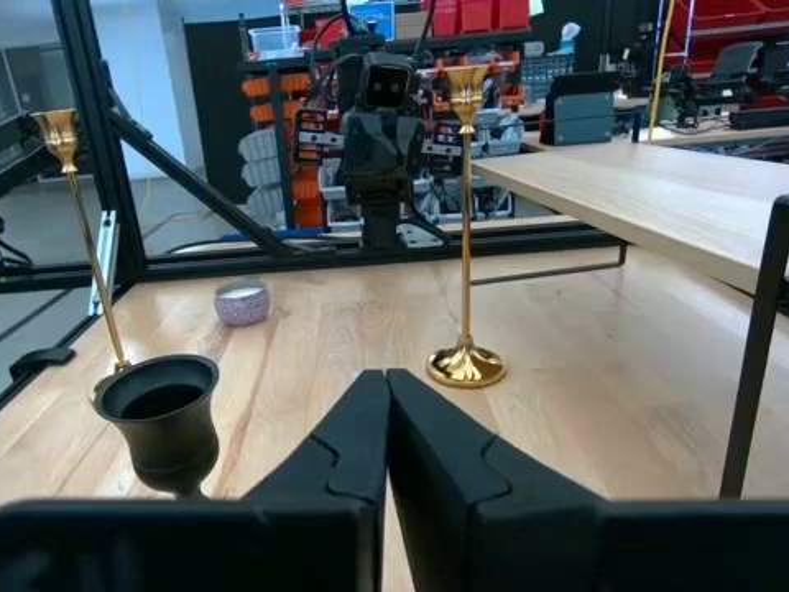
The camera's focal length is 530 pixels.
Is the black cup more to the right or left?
left
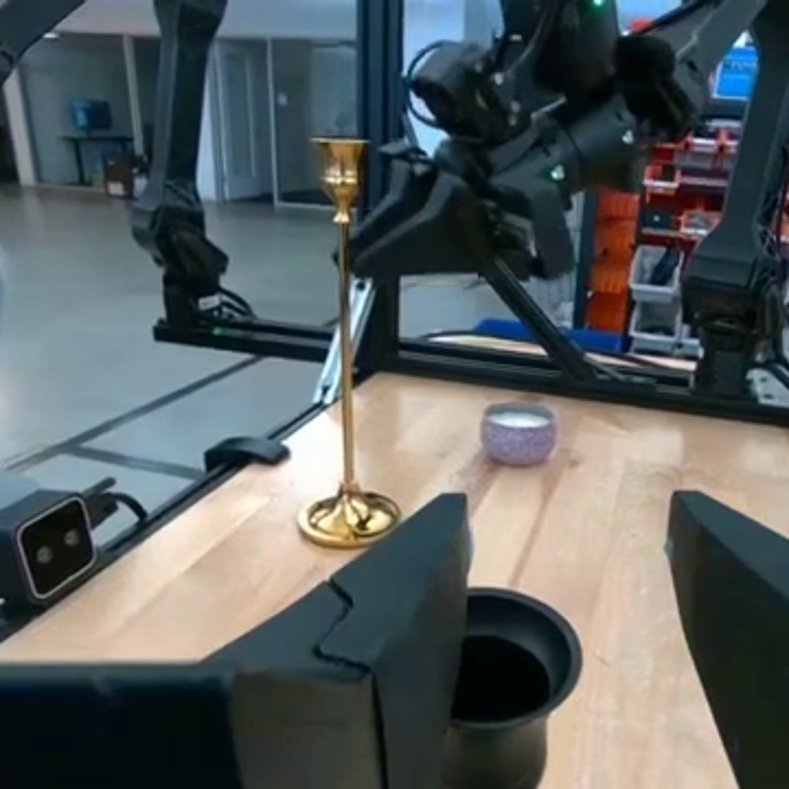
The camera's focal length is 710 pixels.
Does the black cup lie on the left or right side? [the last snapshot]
right
